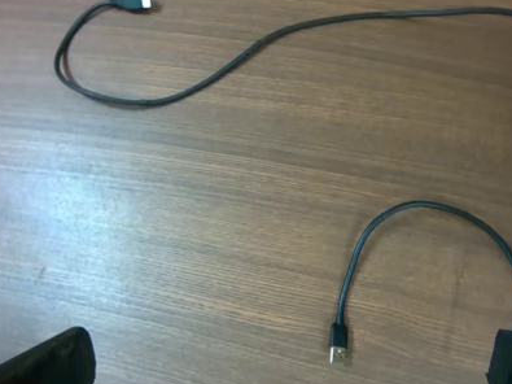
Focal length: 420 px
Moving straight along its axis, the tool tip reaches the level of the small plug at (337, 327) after 8.0 inches.
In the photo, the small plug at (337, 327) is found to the right of the gripper.
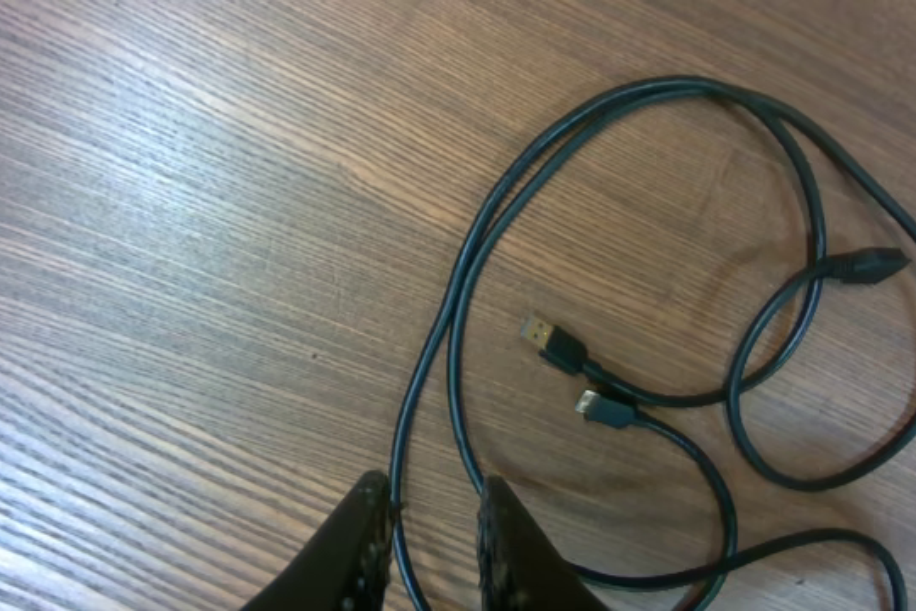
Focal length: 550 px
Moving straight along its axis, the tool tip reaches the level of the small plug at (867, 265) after 6.8 inches.
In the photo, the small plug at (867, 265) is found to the right of the gripper.
